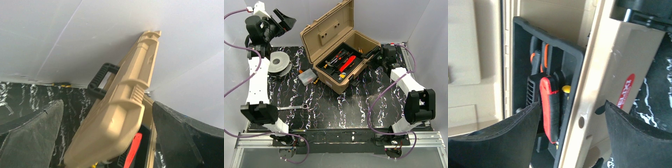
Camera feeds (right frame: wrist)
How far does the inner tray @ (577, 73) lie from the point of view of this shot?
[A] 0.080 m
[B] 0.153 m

B

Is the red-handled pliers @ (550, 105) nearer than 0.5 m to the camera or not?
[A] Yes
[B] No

A

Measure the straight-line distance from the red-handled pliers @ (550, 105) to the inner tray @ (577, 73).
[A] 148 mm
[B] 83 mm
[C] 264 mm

B

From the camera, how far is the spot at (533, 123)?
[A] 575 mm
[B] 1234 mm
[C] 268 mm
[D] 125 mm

D

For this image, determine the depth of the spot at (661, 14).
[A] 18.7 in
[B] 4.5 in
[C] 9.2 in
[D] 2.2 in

B

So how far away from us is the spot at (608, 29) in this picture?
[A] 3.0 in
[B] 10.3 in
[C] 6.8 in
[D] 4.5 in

D

